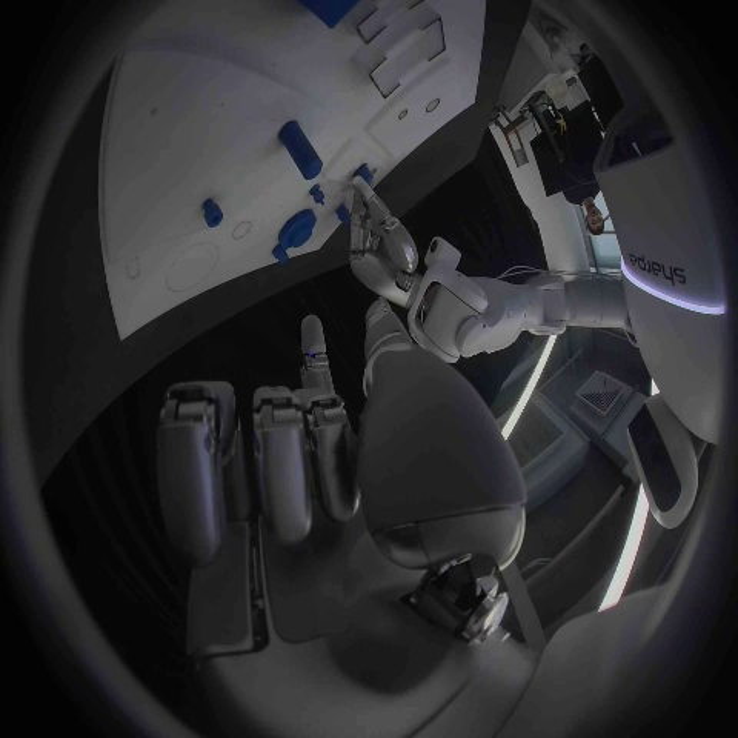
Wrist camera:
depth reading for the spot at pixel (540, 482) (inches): 59.3
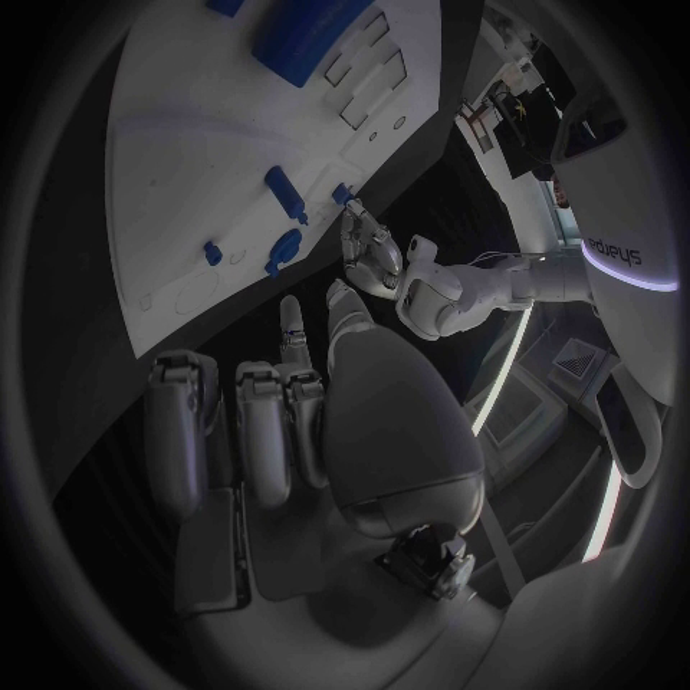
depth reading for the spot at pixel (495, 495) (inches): 58.0
